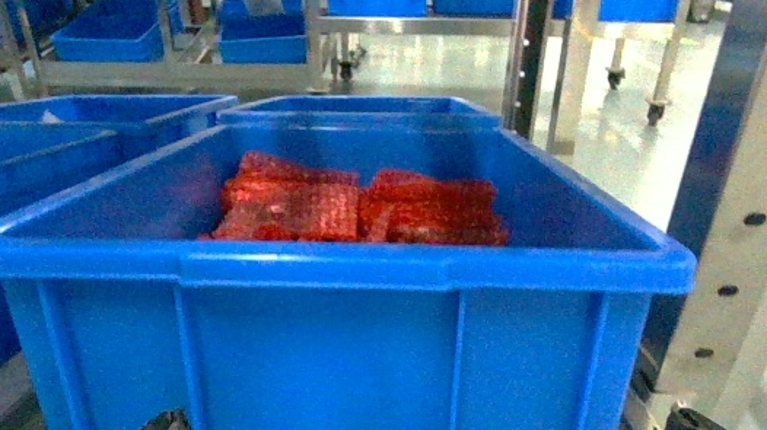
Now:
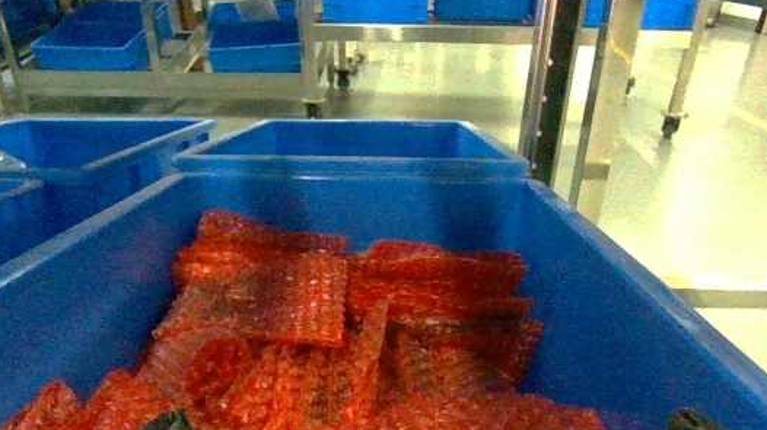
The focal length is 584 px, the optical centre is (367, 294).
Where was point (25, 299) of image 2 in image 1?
[142, 184]
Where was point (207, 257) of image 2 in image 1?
[248, 186]
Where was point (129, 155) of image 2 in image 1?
[175, 116]
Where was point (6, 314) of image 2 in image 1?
[133, 190]
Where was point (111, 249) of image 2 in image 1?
[185, 167]
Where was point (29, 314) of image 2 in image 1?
[144, 195]
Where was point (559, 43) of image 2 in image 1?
[532, 25]
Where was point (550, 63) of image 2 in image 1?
[526, 43]
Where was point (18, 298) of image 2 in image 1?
[138, 182]
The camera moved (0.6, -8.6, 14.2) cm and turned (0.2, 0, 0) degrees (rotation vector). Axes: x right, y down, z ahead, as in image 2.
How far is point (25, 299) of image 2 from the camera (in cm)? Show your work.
In image 1: (142, 184)
Lens distortion: small
With the camera's turn undone = (142, 184) rotated by (-0.2, 0, 0) degrees = (142, 186)
Disparity in x = 142 − 25 = 117 px
Pixels from centre = 142 − 367 = -225 px
Depth = (focal length × move right − pixels from centre × move ahead) / disparity = (584 × 0.6 − (-225) × 14.2) / 117 = (350.4 − (-3195)) / 117 = 3545.4 / 117 = 30.3 cm
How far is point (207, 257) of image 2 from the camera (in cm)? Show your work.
In image 1: (248, 186)
Lens distortion: small
With the camera's turn undone = (248, 186) rotated by (-0.2, 0, 0) degrees = (248, 188)
Disparity in y = 188 − 257 = -69 px
Pixels from centre = 188 − 294 = -106 px
Depth = (focal length × move down − pixels from centre × move ahead) / disparity = (584 × (-8.6) − (-106) × 14.2) / (-69) = (-5022.4 − (-1505.2)) / (-69) = -3517.2 / (-69) = 51.0 cm
